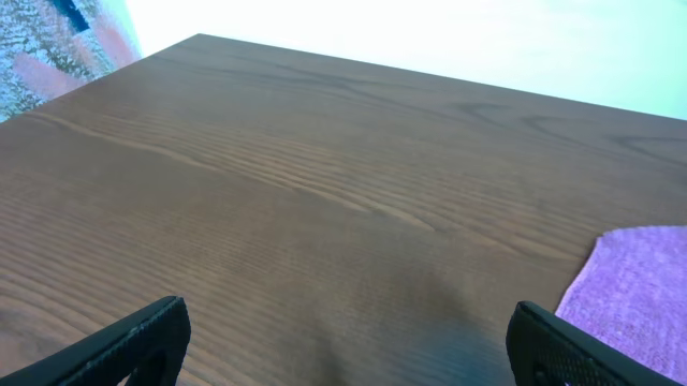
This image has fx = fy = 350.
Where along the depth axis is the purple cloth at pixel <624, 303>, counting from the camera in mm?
264
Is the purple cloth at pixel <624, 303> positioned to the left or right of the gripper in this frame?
right
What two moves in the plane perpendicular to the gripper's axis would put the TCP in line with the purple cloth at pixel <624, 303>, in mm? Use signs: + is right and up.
[213, -120]
